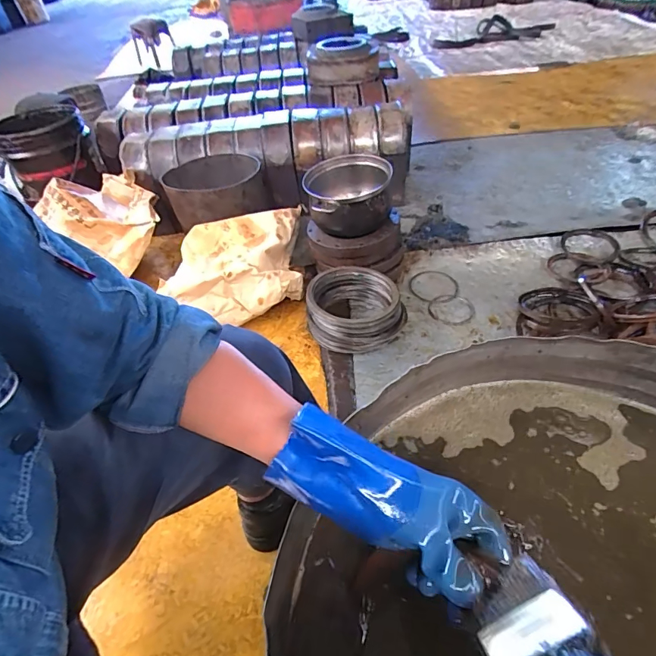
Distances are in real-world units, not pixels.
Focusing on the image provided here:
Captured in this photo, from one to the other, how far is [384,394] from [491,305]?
27.35 inches

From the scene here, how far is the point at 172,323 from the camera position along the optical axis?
346 mm

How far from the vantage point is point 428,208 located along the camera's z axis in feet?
4.657

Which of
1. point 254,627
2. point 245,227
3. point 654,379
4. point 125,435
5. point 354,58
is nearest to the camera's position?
point 125,435

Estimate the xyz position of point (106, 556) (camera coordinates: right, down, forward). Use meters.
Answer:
(-0.219, 0.227, 0.420)

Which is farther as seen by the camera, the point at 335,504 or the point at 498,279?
the point at 498,279

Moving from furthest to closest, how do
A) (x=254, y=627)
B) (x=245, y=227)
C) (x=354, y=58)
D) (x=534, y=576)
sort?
(x=354, y=58) > (x=245, y=227) > (x=254, y=627) > (x=534, y=576)

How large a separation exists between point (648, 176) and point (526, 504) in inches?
66.03

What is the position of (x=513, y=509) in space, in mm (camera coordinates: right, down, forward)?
(199, 195, 438)

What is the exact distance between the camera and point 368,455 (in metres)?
0.323

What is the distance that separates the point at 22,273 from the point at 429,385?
1.365 feet

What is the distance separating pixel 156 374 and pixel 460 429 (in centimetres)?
36.1

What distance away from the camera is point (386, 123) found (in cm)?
136.4

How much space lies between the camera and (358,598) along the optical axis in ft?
1.323

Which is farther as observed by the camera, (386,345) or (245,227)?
(245,227)

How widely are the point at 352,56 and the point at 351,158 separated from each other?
0.798m

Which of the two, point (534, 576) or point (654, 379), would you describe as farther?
point (654, 379)

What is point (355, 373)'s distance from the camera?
3.012ft

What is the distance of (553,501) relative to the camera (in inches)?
17.42

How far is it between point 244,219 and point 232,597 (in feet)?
2.790

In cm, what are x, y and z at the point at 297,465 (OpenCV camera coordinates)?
(-2.4, 11.0, 33.5)

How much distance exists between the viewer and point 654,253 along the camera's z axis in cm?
114.8

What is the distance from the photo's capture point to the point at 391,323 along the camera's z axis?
92.3 centimetres
